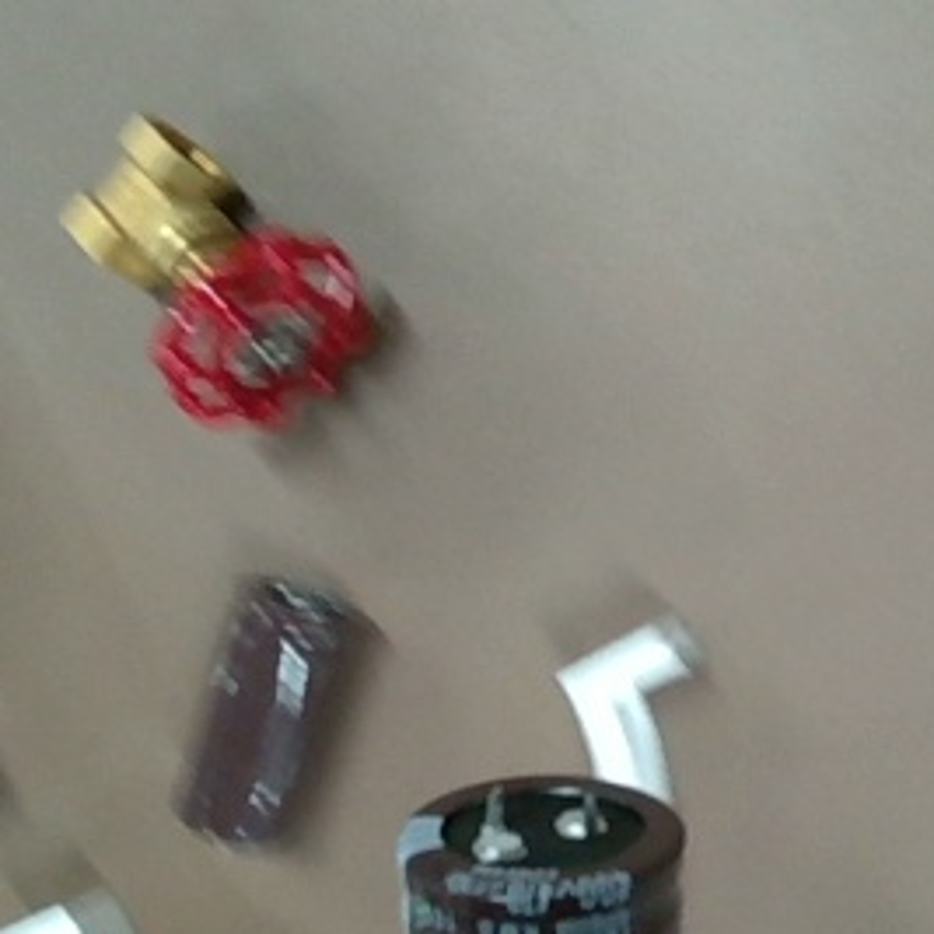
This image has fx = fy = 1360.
[INFO] red valve position in the image: (253,337)
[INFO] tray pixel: not found
